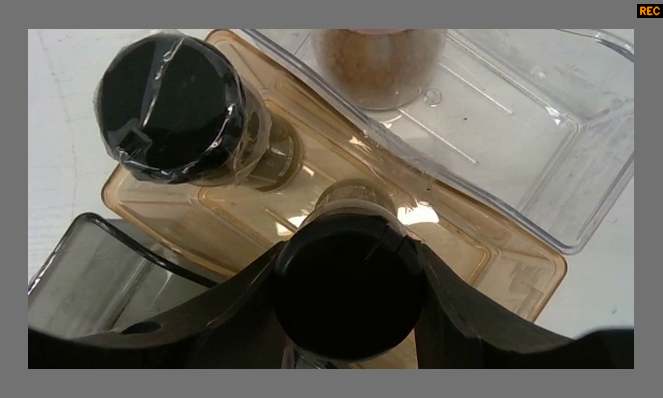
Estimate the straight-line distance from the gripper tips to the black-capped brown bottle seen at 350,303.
3.6 cm.

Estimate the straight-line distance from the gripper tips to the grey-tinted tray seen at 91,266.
11.4 cm.

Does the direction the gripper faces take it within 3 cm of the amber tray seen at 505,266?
Nope.

